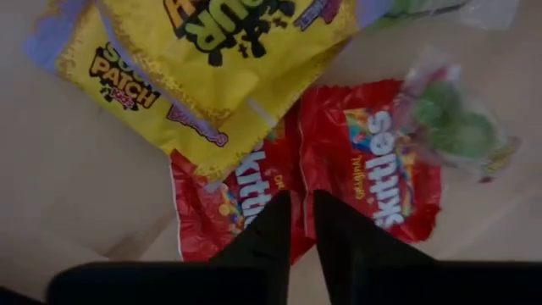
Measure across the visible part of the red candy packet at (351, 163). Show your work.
Actual size ~ 5.1 cm
Edge pixels: (301, 167), (418, 160)
Size in the image = sqrt((418 - 301)**2 + (167 - 160)**2) = 117 px
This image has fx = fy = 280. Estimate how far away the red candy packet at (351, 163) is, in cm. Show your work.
Depth = focal length * actual size / size in the image = 280 * 5.1 / 117 = 12.2 cm
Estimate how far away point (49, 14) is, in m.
0.09
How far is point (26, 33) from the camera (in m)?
0.09
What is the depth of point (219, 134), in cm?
10.0
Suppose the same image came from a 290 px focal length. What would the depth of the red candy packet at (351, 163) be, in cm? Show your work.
Depth = focal length * actual size / size in the image = 290 * 5.1 / 117 = 12.6 cm
